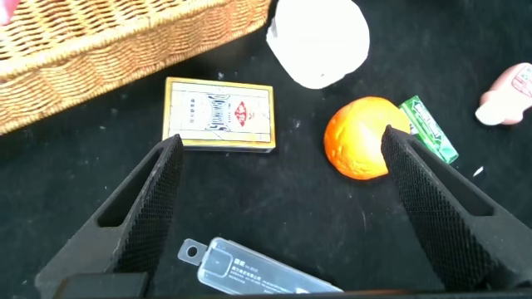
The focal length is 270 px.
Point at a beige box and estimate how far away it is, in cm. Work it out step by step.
Location: (219, 114)
Endpoints: (164, 112), (273, 119)
Size in the image = √((273 − 164)² + (119 − 112)²) = 109 px
Real size ≈ 9.5 cm
Depth = focal length × real size ÷ size in the image = 270 × 9.5 ÷ 109 = 23.5 cm
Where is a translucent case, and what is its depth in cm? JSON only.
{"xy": [258, 270], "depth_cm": 21.3}
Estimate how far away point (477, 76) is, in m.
0.35
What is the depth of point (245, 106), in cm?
24.3
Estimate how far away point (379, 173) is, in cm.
22.5
